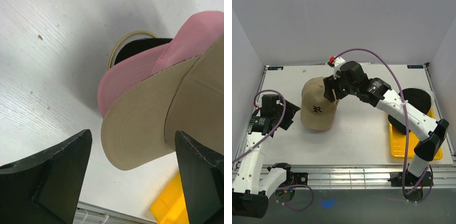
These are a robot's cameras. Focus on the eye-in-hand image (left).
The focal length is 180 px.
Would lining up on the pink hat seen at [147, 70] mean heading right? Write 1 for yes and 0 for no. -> 1
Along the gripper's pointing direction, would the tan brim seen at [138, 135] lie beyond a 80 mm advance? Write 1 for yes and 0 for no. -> 0
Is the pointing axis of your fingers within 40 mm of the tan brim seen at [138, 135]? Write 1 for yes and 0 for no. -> 0
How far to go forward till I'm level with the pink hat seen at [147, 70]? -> 4.7 in.
